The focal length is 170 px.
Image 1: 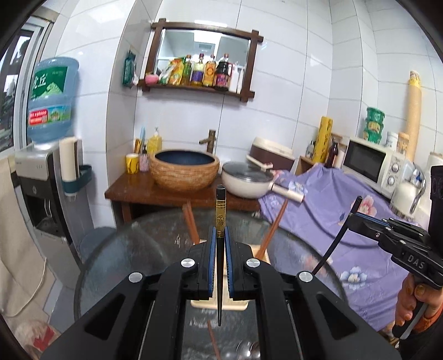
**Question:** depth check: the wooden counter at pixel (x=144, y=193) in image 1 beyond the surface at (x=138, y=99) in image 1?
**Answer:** no

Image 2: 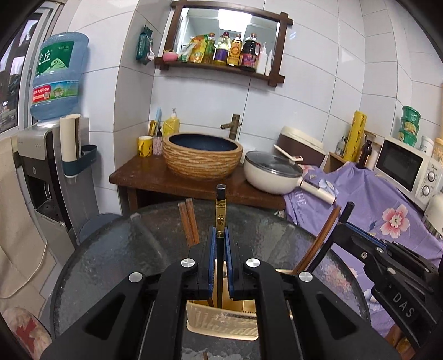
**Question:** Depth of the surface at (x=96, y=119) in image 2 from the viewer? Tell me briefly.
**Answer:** Roughly 0.582 m.

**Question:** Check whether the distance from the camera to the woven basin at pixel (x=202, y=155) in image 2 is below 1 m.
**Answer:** yes

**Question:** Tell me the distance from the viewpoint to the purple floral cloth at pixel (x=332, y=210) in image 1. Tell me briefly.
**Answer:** It's 0.800 m away.

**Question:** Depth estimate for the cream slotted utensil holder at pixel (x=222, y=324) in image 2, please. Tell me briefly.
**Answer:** It's roughly 0.172 m from the lens.

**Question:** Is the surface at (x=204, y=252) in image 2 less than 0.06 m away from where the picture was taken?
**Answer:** no

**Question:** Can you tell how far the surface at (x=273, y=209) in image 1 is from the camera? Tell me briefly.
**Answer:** Looks like 0.857 m.

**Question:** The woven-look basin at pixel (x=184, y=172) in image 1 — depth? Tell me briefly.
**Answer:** Maybe 0.758 m.

